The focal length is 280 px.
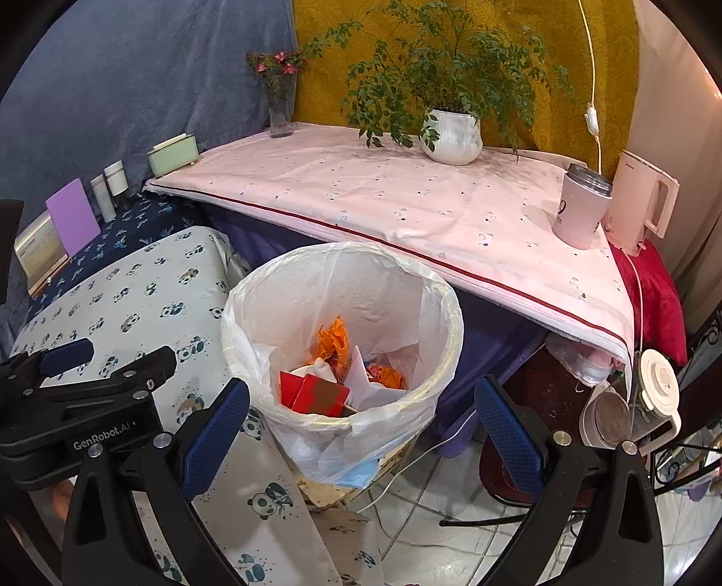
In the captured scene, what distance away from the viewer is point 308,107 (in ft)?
3.28

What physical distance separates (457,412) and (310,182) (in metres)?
0.69

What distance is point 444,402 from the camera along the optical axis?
716 millimetres

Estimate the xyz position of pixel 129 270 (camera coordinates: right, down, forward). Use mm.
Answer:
(-434, -61, 383)

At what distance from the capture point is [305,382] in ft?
0.91

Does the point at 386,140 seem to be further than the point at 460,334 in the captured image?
Yes

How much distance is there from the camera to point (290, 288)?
372 millimetres

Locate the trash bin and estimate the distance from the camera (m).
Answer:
[451, 325], 0.263 m

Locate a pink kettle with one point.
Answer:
[643,203]

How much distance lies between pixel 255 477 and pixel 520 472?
0.612 ft

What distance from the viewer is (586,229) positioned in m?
0.33

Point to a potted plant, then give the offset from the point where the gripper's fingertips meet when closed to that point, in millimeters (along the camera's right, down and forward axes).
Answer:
(451, 135), offset (202, -422, 406)

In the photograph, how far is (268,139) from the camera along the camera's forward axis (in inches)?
37.71

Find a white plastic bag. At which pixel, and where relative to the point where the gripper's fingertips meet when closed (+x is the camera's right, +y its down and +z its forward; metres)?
(374, 293), offset (0.015, -0.050, 0.270)

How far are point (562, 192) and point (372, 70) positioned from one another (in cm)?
45.7

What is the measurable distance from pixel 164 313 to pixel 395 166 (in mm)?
536

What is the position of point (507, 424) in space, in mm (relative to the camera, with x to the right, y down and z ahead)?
(49, 41, 80)

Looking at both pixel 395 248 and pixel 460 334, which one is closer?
pixel 460 334

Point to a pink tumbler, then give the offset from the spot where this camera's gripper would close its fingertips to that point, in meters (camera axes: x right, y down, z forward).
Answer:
(579, 208), offset (0.329, -0.181, 0.184)

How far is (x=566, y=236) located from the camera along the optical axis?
35.4cm

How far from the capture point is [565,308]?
24.7cm

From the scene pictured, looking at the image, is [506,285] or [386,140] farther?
[386,140]
